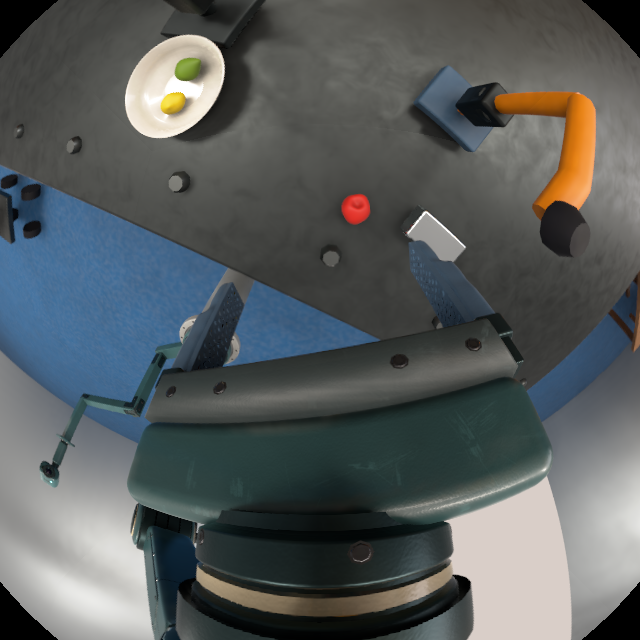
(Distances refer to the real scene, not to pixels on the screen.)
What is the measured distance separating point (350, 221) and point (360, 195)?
49mm

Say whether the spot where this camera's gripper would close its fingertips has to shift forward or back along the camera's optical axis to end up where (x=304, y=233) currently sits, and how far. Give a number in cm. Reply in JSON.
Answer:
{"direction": "forward", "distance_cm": 29.9}

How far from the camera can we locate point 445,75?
0.21 meters

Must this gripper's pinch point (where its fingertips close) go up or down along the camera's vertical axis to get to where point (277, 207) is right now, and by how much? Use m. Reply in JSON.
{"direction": "up", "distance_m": 0.176}

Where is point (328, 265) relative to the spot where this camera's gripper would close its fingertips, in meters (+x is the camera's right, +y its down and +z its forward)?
(0.017, -0.082, 0.343)

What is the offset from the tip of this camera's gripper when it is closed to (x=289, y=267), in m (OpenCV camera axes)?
(-0.062, -0.079, 0.346)

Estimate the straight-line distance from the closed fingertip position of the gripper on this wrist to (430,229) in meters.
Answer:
0.32

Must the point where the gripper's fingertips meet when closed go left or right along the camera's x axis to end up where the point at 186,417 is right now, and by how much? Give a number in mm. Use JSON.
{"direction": "left", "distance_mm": 39}

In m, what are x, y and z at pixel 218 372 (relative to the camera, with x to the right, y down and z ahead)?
(-0.032, 0.016, 0.072)

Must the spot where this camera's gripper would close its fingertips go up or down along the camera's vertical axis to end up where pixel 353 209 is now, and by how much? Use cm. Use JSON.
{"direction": "up", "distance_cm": 15.1}

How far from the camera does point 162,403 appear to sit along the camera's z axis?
67mm

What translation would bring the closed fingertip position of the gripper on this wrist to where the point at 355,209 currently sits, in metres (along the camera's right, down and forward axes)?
(0.057, -0.152, 0.225)

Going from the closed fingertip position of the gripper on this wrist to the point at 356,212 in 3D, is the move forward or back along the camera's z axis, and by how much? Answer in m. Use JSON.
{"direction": "forward", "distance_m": 0.228}

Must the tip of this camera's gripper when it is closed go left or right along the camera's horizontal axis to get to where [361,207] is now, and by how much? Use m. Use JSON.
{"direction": "right", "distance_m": 0.068}

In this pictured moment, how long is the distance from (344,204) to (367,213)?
4.1 cm

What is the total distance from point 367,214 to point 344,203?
4.3cm

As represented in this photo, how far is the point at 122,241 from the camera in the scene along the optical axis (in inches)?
51.46

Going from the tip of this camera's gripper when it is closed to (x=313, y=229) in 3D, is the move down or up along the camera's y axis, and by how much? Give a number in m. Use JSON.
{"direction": "up", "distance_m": 0.141}

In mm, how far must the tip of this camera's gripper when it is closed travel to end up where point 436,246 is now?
339

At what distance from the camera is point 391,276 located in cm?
50.8
